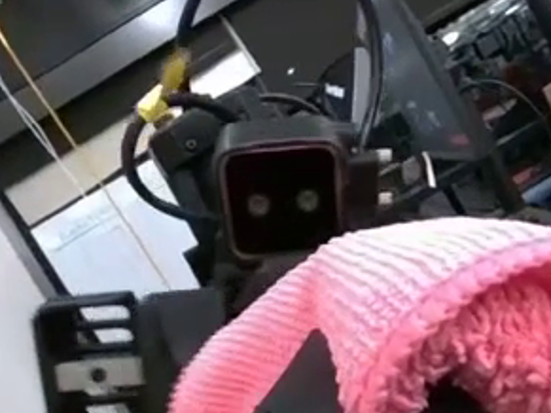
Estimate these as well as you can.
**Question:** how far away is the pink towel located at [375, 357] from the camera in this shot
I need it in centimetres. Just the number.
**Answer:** 8

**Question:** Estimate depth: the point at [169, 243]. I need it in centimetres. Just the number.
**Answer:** 319

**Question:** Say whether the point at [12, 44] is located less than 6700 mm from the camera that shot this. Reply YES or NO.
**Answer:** YES.

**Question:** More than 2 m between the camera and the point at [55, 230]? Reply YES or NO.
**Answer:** YES.

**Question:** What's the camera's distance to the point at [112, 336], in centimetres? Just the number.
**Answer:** 22

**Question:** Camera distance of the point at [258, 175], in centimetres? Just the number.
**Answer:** 22

